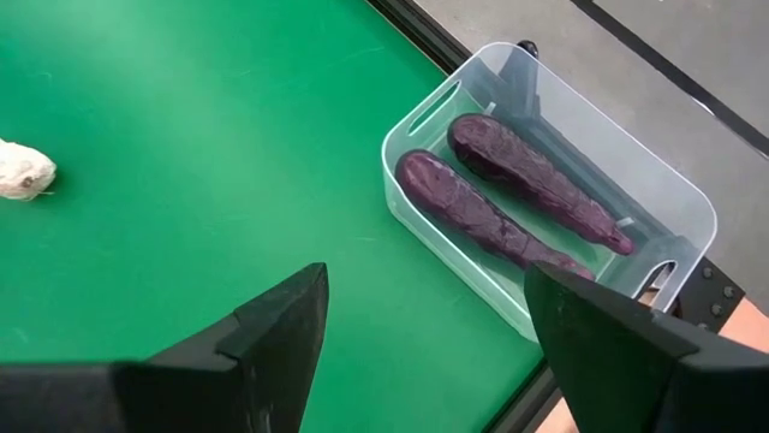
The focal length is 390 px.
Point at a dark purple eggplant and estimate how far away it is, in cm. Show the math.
Pixel: (493, 150)
Opposite edges: (454, 121), (622, 254)
Apparent size = sqrt((622 - 454)^2 + (254 - 121)^2) = 214 px
Real size: about 16.3 cm
Distance from the camera = focal length * real size / apparent size = 390 * 16.3 / 214 = 29.7 cm
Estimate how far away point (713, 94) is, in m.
1.385
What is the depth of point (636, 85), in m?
1.373
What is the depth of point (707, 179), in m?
1.286
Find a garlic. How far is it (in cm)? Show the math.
Pixel: (28, 168)
Opposite edges: (28, 147), (28, 199)
Apparent size = 199 - 147 = 52 px
Real size: about 3.7 cm
Distance from the camera = focal length * real size / apparent size = 390 * 3.7 / 52 = 27.8 cm
